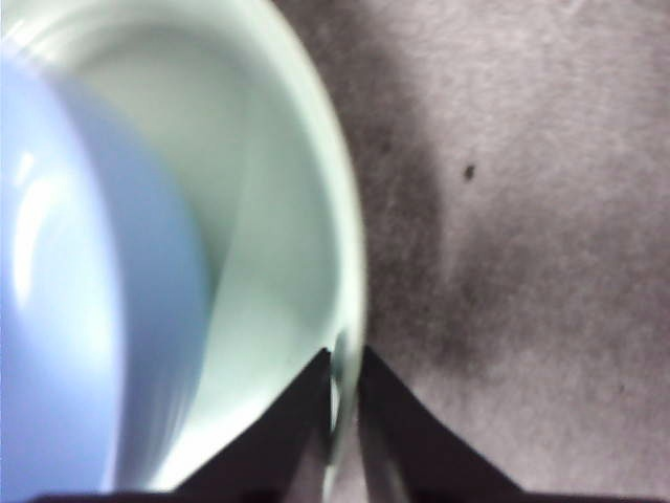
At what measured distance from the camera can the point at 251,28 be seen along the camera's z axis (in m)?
0.138

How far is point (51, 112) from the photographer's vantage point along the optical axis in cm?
15.9

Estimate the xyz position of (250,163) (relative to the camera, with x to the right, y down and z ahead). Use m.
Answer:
(-0.028, -0.026, 0.141)

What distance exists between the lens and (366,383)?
0.331 feet

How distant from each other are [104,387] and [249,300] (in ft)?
0.194

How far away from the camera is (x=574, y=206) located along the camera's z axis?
0.112m

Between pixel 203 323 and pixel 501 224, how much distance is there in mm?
94

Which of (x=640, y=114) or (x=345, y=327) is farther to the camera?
(x=345, y=327)

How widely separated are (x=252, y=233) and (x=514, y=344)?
0.261 feet

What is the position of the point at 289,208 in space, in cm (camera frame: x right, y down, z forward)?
(-1.6, -1.2, 13.7)

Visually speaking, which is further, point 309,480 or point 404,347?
point 404,347

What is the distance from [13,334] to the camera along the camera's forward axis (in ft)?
0.542

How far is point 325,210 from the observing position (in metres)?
0.134

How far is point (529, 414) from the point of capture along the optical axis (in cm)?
11.8

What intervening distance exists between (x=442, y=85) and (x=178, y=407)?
0.122 meters

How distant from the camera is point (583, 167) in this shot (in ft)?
0.365
